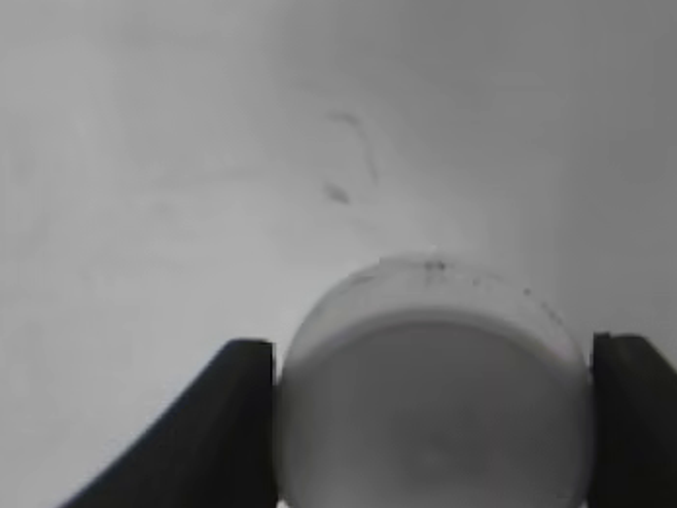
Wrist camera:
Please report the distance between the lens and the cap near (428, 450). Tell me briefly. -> Estimated at 11.2 cm.
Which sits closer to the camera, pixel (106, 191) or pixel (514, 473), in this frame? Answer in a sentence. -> That would be pixel (514, 473).
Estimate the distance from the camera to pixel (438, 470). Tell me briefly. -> Depth: 11.3 cm.
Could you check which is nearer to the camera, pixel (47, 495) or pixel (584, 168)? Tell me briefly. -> Pixel (584, 168).
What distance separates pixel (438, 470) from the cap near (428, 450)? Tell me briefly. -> Straight line: 0.3 cm.
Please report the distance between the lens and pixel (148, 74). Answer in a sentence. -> It's about 17.8 cm away.
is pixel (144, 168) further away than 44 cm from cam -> nope
